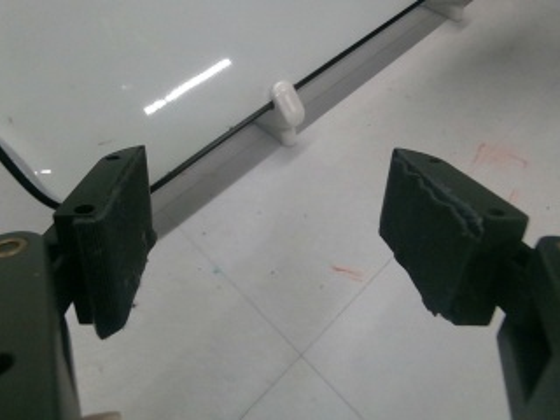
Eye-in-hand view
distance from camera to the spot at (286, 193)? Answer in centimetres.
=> about 19.1 cm
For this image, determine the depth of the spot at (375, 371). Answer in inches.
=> about 5.9 in
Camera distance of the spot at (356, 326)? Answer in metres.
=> about 0.160 m
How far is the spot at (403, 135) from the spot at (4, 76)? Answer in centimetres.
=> about 18.8 cm
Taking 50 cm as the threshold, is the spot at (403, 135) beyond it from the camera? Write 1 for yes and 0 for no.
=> 0
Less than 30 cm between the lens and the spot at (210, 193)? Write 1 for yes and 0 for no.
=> 1
